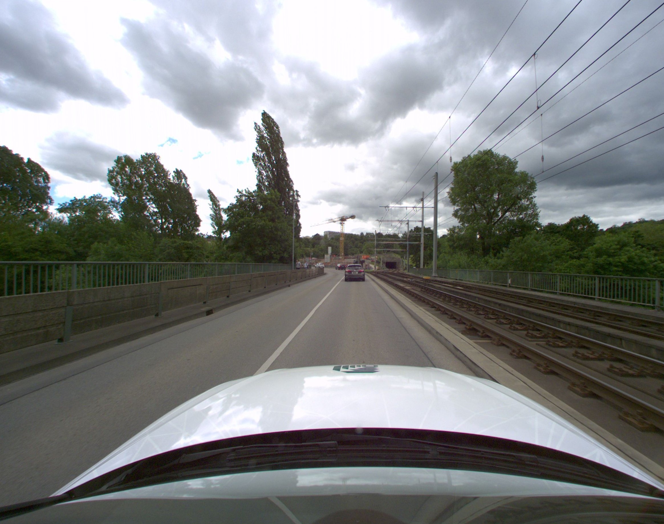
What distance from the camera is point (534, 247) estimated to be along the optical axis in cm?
3415

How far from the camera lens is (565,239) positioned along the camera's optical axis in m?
38.1

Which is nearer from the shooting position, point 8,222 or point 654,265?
point 654,265

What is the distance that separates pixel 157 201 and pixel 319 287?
4166 centimetres

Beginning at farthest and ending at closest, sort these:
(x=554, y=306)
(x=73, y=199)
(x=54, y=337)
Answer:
(x=73, y=199), (x=554, y=306), (x=54, y=337)

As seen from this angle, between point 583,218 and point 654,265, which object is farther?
point 583,218

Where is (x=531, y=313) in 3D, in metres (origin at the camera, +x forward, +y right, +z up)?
(7.40, 5.64, -1.44)

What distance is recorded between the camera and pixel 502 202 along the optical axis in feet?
160

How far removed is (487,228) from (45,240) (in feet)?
228

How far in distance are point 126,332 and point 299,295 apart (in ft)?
26.1

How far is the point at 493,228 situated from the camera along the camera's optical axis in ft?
172

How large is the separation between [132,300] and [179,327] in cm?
112

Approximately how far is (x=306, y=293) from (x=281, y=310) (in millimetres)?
4866

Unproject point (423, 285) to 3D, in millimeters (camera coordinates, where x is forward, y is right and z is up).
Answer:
(17158, 5868, -1463)

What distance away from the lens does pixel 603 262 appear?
30400 millimetres

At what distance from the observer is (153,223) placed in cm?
5150

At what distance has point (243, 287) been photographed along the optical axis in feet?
39.3

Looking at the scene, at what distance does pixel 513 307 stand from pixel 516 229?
51656 millimetres

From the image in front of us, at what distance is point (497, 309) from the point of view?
812 cm

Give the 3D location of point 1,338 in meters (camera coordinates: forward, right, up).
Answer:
(4.03, -4.38, -1.01)

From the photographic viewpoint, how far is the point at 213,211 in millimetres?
63428

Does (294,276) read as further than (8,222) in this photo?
No

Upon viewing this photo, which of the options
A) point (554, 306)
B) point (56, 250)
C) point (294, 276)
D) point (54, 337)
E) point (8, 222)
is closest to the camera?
point (54, 337)
